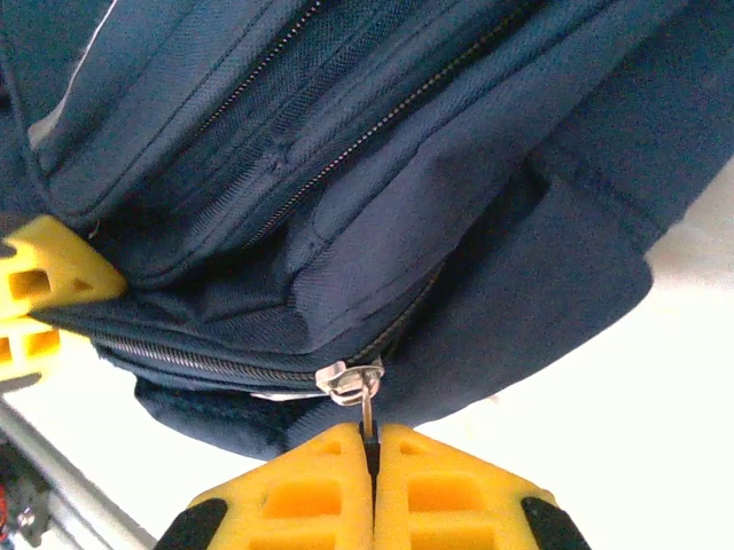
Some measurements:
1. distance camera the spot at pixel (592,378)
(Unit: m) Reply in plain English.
Estimated at 0.148m.
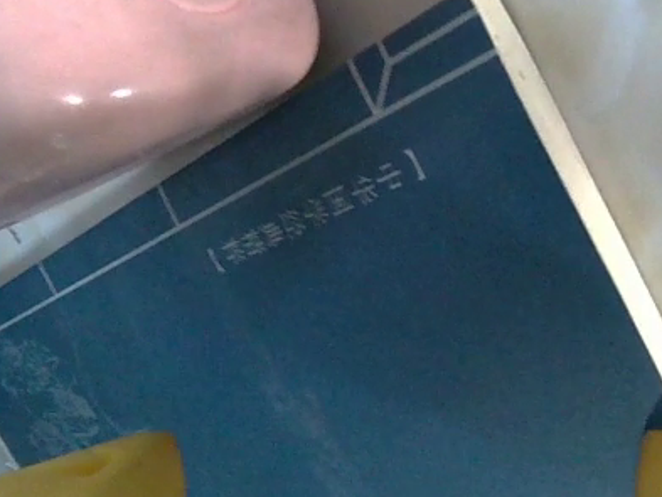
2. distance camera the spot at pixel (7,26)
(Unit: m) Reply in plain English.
Estimated at 0.063m.
